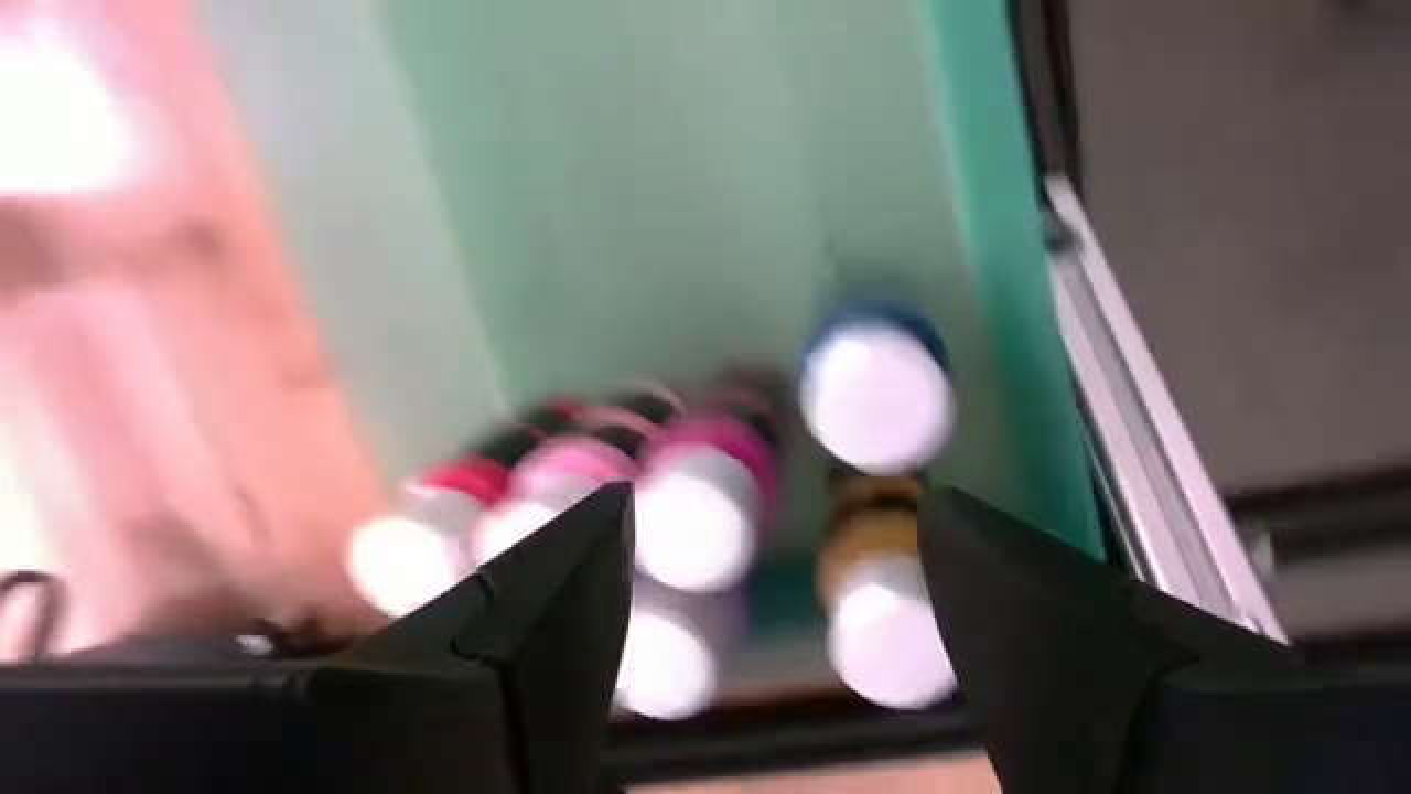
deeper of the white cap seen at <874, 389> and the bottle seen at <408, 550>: bottle
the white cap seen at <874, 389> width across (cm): 3.2
